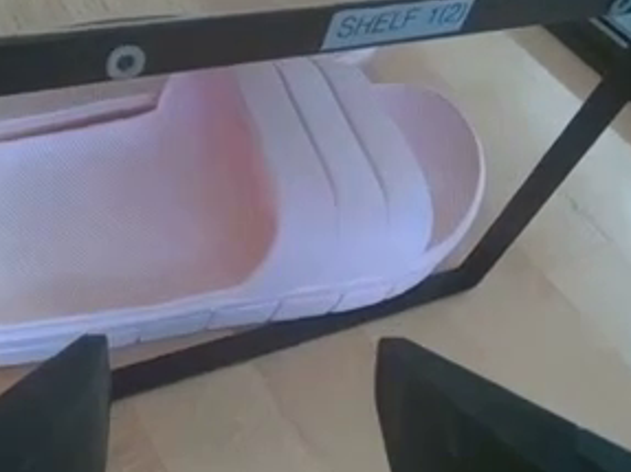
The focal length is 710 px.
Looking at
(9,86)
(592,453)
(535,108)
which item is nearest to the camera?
(592,453)

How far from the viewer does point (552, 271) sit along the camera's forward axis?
1.083ft

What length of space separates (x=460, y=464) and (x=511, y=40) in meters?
0.388

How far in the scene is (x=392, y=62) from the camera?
391mm

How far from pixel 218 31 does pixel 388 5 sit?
0.120 feet

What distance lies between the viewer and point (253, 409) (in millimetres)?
244

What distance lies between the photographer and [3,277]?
0.223m

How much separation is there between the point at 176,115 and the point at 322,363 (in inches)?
4.45

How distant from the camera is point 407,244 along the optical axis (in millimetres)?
254

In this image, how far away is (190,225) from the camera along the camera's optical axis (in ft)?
0.853

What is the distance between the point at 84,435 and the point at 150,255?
0.170m

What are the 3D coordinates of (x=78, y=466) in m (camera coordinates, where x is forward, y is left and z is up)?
(0.078, 0.027, -0.026)

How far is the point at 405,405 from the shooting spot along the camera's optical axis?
0.321ft

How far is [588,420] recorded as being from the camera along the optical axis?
28.7 cm

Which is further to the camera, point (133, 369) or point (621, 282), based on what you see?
point (621, 282)

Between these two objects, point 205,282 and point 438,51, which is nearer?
point 205,282

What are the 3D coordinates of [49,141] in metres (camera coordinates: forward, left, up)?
(0.261, 0.101, 0.036)

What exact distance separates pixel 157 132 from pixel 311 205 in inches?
2.96

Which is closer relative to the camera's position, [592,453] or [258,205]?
[592,453]

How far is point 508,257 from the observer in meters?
0.327

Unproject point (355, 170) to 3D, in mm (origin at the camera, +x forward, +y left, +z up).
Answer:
(258, -13, 23)

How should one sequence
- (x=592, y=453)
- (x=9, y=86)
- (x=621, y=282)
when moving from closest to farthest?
1. (x=592, y=453)
2. (x=9, y=86)
3. (x=621, y=282)

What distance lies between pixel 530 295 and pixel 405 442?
0.232 meters
